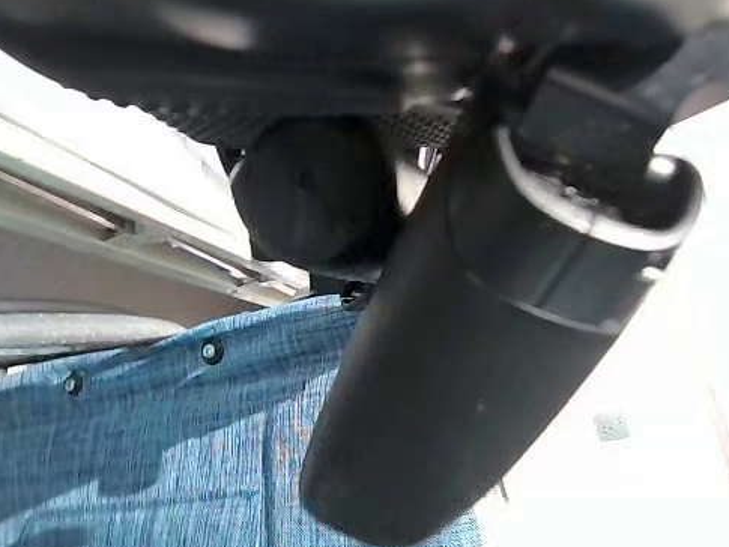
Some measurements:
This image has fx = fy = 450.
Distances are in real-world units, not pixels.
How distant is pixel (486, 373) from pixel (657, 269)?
2.3cm
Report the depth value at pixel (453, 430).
6.6cm
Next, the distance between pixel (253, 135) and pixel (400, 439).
5.1cm
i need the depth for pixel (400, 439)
6.9cm
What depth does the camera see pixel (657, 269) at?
5.4cm
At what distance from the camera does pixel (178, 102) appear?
5.6cm
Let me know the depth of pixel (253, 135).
7.0cm
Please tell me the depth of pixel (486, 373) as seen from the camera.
6.1cm
